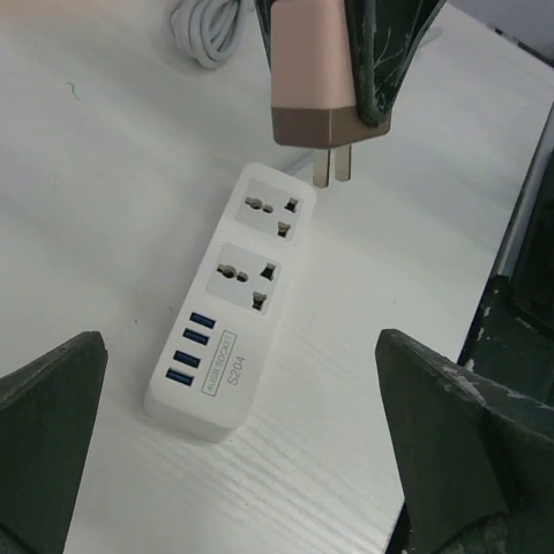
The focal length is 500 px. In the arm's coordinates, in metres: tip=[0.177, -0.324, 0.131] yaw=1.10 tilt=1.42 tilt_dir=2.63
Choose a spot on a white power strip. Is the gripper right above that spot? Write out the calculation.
White power strip: pixel (203, 386)
Going straight down, the gripper lands at: (193, 419)
Gap right in the image ≈ 0.003 m
Gap up in the image ≈ 0.015 m
Image right, in the arm's axes = (cos(yaw), sin(yaw)) = (cos(1.10), sin(1.10)) = (0.454, 0.891)
Image up, in the arm's axes = (-sin(yaw), cos(yaw)) = (-0.891, 0.454)
Move = gap right × image right + gap up × image up = 0.003 × (0.454, 0.891) + 0.015 × (-0.891, 0.454) = (-0.012, 0.009) m
New position = tip + move = (0.177, -0.324) + (-0.012, 0.009) = (0.165, -0.315) m
Distance to move = √((-0.012)² + 0.009²) = 0.015 m
Lined up (within 0.02 m)? 0.015 < 0.02, so yes
